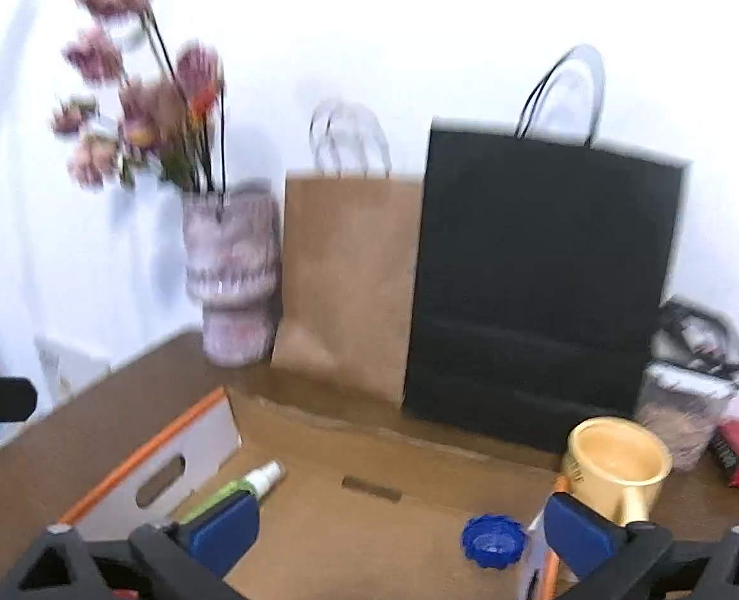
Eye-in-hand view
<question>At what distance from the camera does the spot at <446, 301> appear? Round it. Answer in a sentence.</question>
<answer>It's 0.49 m away.</answer>
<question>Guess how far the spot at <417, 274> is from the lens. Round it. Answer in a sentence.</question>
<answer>It's about 0.50 m away.</answer>
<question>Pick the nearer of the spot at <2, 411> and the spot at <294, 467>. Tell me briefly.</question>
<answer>Looks like the spot at <2, 411>.</answer>
